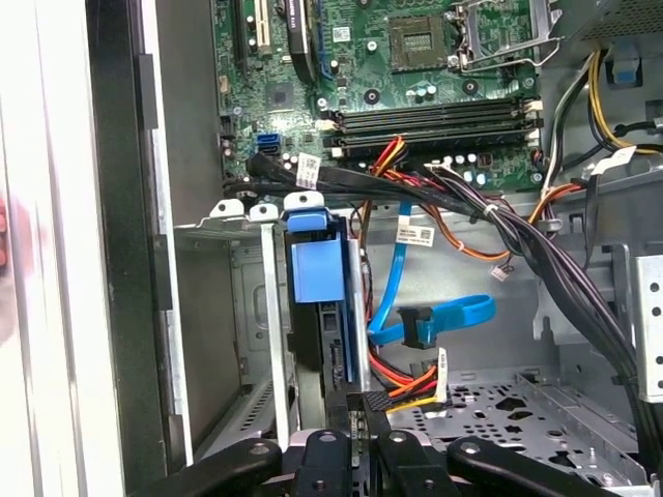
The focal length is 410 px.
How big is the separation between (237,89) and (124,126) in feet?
0.568

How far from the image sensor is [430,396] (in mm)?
183

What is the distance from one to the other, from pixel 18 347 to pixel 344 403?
13.64 inches

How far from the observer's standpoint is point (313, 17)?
0.853ft

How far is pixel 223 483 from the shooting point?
3.71 inches

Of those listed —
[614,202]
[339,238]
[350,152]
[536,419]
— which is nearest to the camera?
[339,238]

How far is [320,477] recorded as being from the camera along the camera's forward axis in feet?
0.302

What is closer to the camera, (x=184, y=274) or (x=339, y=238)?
(x=339, y=238)

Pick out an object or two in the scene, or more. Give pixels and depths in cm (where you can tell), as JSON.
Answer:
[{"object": "blue cable", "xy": [440, 312]}, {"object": "motherboard", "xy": [414, 62], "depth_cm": 31.2}, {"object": "disk", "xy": [316, 278], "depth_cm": 17.8}, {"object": "black plug", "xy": [363, 398], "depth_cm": 15.4}]

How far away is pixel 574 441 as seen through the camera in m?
0.220

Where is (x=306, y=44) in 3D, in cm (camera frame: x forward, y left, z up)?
(25.2, 1.4, 12.9)

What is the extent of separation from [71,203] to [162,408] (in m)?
0.261

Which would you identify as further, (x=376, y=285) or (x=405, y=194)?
(x=376, y=285)

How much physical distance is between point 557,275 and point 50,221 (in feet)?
1.271

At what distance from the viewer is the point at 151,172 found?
17.1cm

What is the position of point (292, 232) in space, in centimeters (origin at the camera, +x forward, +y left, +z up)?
(17.8, 1.6, 0.9)

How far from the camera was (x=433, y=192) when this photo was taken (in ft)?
0.843

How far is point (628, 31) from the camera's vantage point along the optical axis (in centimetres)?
27.1
